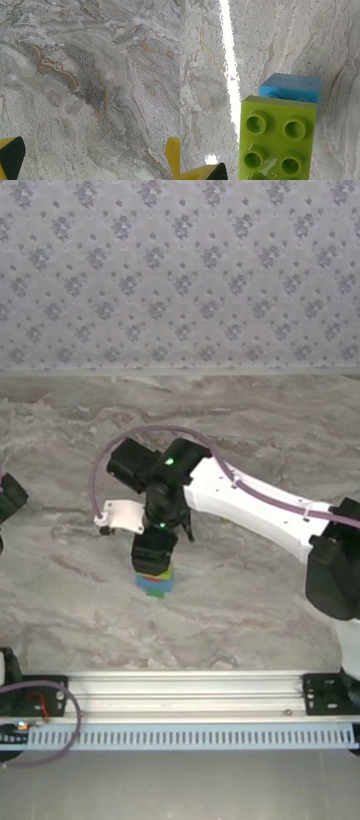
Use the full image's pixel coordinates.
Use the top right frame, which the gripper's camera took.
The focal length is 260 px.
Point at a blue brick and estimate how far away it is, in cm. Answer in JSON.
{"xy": [291, 87], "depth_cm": 15.1}
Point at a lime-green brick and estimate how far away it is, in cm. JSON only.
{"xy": [278, 165], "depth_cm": 11.1}
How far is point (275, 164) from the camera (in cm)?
11.1
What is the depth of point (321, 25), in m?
0.20
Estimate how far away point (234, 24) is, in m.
0.21
